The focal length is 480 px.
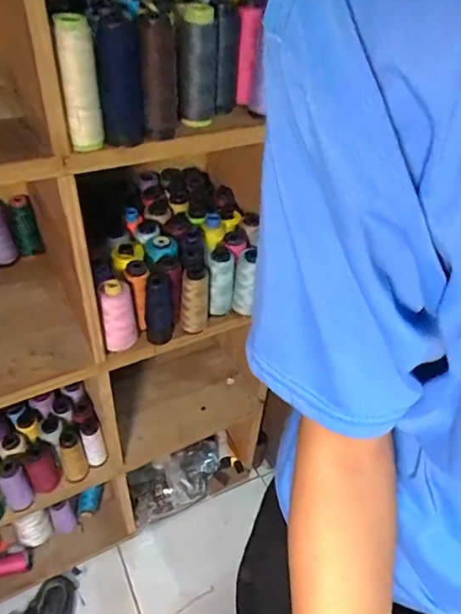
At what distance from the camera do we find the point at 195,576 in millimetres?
1145

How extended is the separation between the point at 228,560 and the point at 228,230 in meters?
0.835

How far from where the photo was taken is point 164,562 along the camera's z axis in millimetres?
1167

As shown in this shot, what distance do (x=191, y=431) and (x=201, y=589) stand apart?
417 millimetres

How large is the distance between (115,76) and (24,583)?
109.5 centimetres

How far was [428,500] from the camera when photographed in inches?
13.98

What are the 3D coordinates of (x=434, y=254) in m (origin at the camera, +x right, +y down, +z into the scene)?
(0.079, -0.020, 0.188)

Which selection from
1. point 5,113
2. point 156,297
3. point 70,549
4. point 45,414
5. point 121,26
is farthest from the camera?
point 70,549

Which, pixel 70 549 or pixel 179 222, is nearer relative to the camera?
pixel 179 222

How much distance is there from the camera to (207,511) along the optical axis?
1.252 meters

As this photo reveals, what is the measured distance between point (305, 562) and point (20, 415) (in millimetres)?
723

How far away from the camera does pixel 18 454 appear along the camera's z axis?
82.2 centimetres

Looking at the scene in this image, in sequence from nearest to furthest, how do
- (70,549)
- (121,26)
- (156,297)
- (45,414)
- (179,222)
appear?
(121,26) < (156,297) < (179,222) < (45,414) < (70,549)

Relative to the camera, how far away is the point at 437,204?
177mm

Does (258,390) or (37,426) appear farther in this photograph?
(258,390)

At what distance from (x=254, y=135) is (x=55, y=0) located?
0.841 ft

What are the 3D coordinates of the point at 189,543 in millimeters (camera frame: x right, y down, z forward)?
(-104, 595, 1200)

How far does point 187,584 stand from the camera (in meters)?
1.126

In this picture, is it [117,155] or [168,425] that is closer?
[117,155]

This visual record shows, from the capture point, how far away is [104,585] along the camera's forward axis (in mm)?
1108

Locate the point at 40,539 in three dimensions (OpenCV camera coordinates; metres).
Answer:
(-0.441, 0.539, 1.106)

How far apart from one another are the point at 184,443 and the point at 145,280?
17.47 inches

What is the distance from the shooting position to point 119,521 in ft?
3.862
